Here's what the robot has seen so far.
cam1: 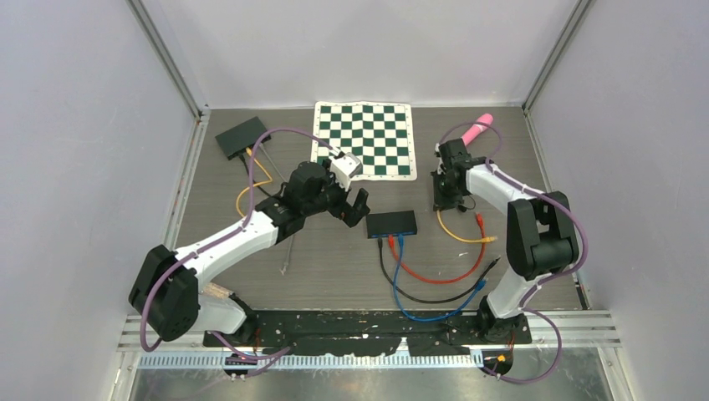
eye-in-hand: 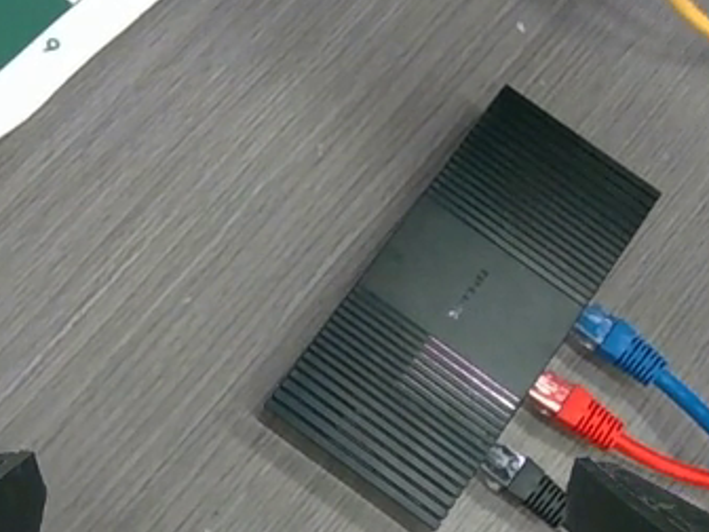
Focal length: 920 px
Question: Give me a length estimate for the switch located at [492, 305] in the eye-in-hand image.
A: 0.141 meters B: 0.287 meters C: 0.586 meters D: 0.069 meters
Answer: A

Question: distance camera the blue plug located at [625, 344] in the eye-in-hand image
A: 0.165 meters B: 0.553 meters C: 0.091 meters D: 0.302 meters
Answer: D

